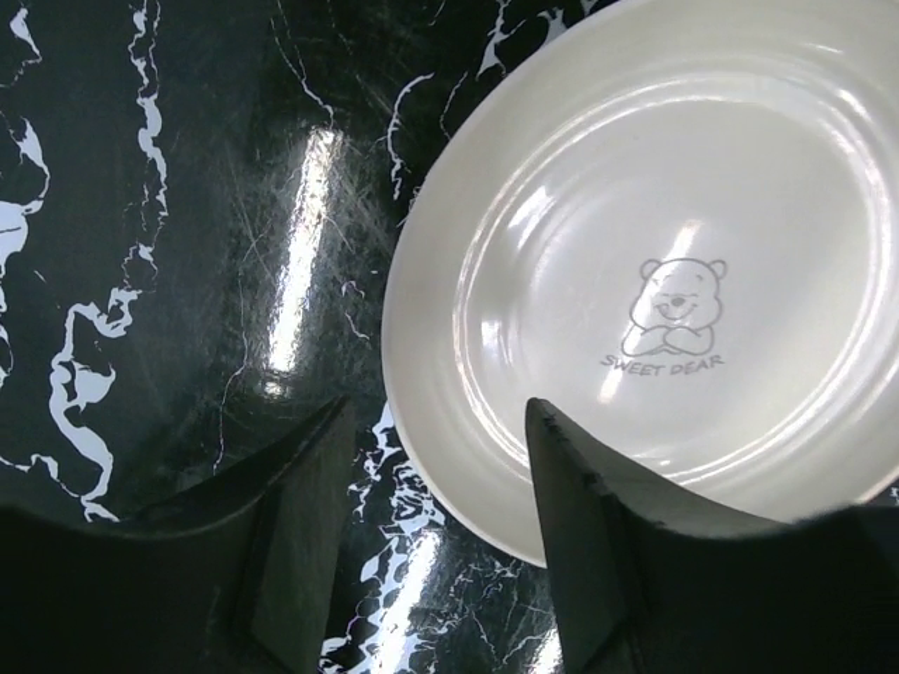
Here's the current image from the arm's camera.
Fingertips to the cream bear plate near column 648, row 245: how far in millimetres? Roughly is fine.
88
